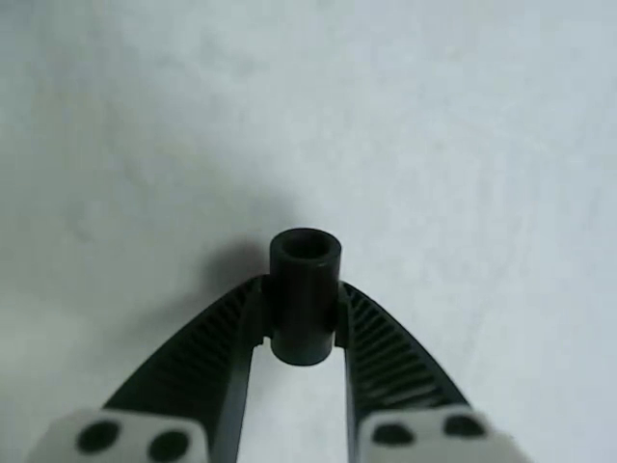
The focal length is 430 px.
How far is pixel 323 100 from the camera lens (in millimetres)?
137

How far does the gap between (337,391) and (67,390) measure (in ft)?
0.263

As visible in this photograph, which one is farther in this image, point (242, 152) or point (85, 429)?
point (242, 152)

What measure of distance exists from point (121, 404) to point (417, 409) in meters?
0.055

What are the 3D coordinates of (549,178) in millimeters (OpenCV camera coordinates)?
(81, -18, 153)

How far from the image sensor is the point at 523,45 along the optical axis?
14.9 centimetres

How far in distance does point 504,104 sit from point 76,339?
15.4 centimetres

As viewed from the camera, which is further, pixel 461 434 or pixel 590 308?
pixel 590 308

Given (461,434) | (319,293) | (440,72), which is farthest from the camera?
(440,72)

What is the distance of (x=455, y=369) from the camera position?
14.9cm

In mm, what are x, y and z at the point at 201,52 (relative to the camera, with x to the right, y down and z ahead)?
(-34, -53, 129)

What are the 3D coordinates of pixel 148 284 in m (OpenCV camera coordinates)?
(-0.050, 0.015, 0.129)

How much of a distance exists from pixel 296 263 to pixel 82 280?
2.51 inches

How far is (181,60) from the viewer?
0.128 metres

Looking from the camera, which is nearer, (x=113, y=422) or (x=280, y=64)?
(x=113, y=422)

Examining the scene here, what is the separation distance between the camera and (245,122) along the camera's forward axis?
13.2 centimetres

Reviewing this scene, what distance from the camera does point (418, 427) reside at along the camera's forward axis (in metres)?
0.074

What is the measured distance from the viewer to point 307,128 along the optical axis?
0.136 m

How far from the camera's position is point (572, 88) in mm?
153

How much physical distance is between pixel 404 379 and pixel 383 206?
0.219 feet

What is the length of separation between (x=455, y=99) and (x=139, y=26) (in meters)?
0.100

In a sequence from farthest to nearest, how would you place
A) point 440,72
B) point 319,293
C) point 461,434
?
point 440,72, point 319,293, point 461,434

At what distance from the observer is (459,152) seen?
14.6cm
